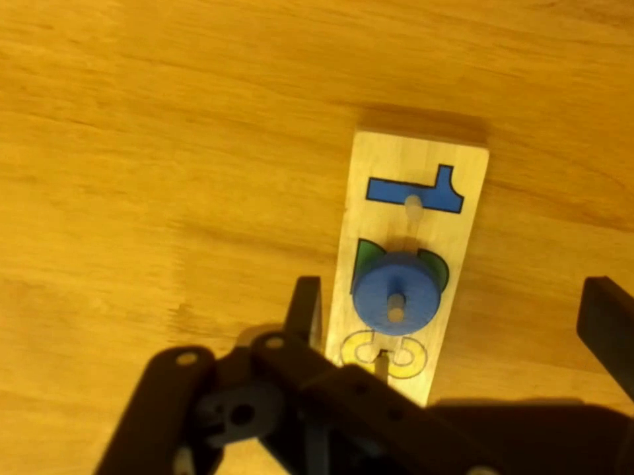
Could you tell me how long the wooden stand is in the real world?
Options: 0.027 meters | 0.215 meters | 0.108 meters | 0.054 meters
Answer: 0.108 meters
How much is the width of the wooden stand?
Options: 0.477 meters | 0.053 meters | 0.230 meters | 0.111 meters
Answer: 0.053 meters
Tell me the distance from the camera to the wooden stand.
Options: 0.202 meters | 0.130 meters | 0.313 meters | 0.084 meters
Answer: 0.202 meters
